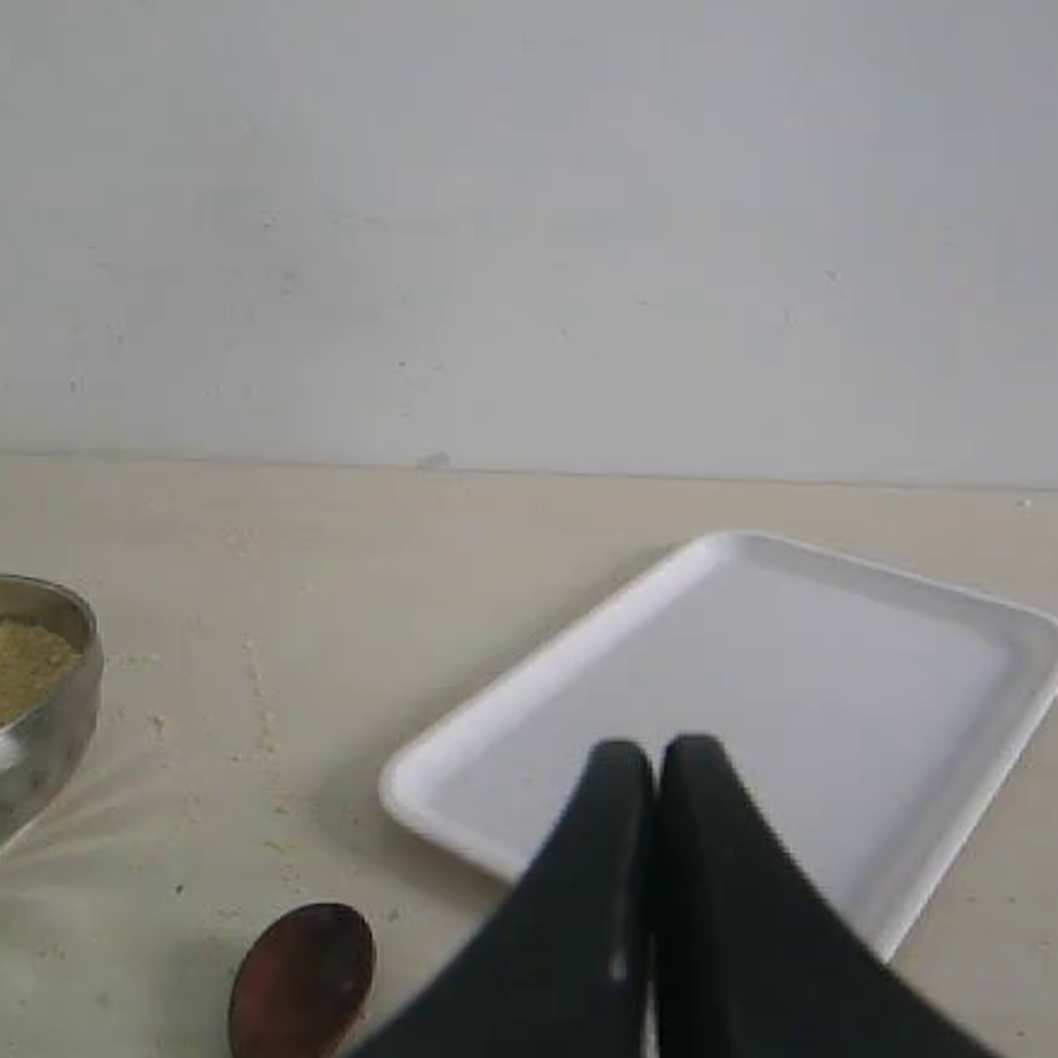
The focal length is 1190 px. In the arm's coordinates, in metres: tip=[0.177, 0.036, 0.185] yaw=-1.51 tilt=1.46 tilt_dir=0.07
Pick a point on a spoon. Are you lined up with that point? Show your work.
Spoon: pixel (305, 979)
Going straight down, the gripper lands: below the image
Gap right in the image ≈ -0.108 m
Gap up in the image ≈ 0.162 m
Image right, in the arm's axes = (cos(yaw), sin(yaw)) = (cos(-1.51), sin(-1.51)) = (0.061, -0.998)
Image up, in the arm's axes = (-sin(yaw), cos(yaw)) = (0.998, 0.061)
Move = gap right × image right + gap up × image up = -0.108 × (0.061, -0.998) + 0.162 × (0.998, 0.061) = (0.155, 0.118) m
New position = tip + move = (0.177, 0.036) + (0.155, 0.118) = (0.332, 0.154) m
Distance to move = √(0.155² + 0.118²) = 0.195 m
Lined up (within 0.02 m)? 0.195 ≥ 0.02, so no
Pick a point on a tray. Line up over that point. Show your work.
Tray: pixel (873, 699)
Going straight down, the gripper lands: below the image
Gap right in the image ≈ 0.087 m
Gap up in the image ≈ 0.316 m
Image right, in the arm's axes = (cos(yaw), sin(yaw)) = (cos(-1.51), sin(-1.51)) = (0.061, -0.998)
Image up, in the arm's axes = (-sin(yaw), cos(yaw)) = (0.998, 0.061)
Move = gap right × image right + gap up × image up = 0.087 × (0.061, -0.998) + 0.316 × (0.998, 0.061) = (0.321, -0.068) m
New position = tip + move = (0.177, 0.036) + (0.321, -0.068) = (0.498, -0.032) m
Distance to move = √(0.321² + (-0.068)²) = 0.328 m
Already lined up (within 0.02 m)? 0.328 ≥ 0.02, so no
